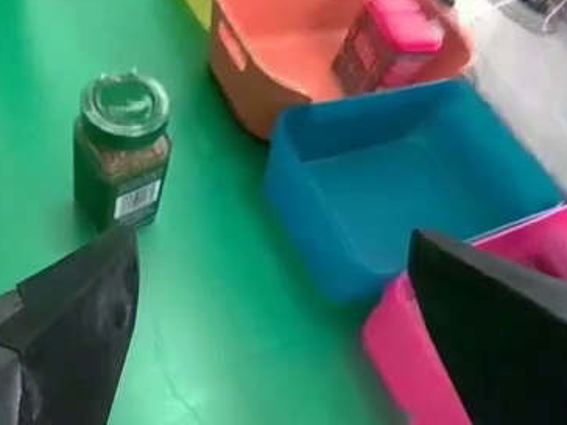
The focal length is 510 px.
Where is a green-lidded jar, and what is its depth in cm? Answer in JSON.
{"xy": [120, 128], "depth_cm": 24.6}
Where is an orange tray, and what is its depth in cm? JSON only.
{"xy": [285, 0], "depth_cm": 45.4}
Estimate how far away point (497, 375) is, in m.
0.078
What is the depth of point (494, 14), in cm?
238.2
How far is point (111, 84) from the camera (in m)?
0.261
